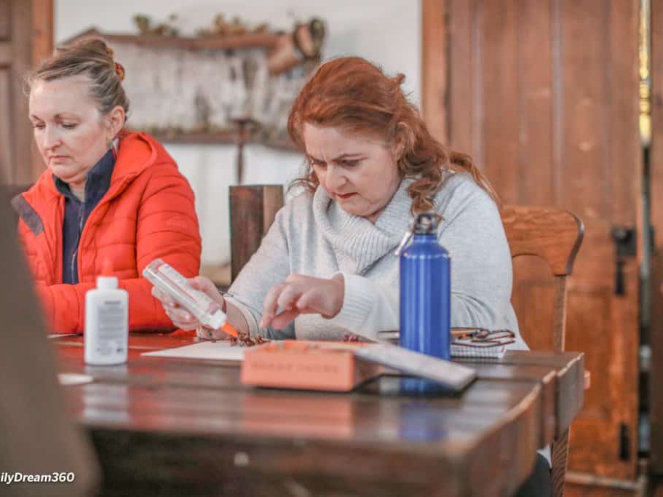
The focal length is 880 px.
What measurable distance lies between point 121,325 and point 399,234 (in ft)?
2.14

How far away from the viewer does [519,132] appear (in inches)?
140

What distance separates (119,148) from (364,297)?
0.99m

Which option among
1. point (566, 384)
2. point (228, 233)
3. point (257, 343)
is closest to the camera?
point (566, 384)

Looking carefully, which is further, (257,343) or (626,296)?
(626,296)

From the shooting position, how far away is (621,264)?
133 inches

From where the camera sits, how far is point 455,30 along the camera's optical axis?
3.63 metres

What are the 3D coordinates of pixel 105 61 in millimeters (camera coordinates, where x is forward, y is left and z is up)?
(2180, 559, 463)

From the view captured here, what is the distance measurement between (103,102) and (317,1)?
198 centimetres

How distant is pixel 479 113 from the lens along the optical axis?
11.8 feet

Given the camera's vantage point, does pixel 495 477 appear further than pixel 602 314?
No

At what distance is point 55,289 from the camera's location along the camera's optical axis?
1.83 meters

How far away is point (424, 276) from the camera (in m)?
1.19

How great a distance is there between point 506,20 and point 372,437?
305 centimetres

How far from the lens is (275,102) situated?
13.2 feet

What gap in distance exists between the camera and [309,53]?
12.8 ft

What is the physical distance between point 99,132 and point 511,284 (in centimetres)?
108

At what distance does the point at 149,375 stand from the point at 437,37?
2768 millimetres

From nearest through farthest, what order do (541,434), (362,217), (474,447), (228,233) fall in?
(474,447) < (541,434) < (362,217) < (228,233)

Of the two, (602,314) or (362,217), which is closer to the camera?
(362,217)

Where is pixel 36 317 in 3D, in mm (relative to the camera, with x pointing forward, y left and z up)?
(565, 190, -44)

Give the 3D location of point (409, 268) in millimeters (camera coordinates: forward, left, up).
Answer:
(1205, -107, -27)

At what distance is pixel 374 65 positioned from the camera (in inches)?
72.7
